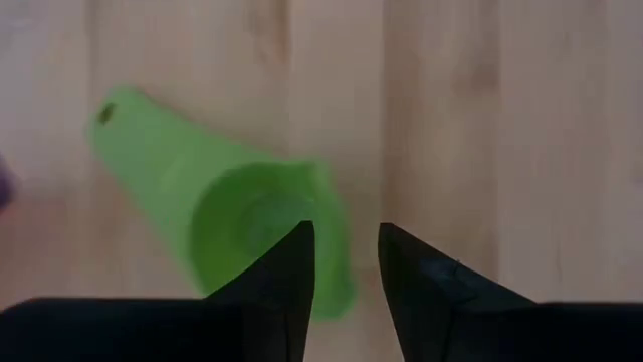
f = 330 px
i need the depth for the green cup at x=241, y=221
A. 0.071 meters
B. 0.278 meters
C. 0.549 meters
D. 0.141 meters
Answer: D
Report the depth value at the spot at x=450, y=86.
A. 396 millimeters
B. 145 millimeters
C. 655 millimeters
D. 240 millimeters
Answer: B
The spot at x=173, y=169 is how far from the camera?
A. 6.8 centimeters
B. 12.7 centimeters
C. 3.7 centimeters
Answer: B
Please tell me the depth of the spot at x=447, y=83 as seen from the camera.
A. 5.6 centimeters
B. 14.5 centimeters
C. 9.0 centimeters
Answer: B
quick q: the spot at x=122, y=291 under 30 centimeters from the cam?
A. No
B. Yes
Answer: B
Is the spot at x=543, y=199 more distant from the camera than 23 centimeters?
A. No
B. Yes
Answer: A
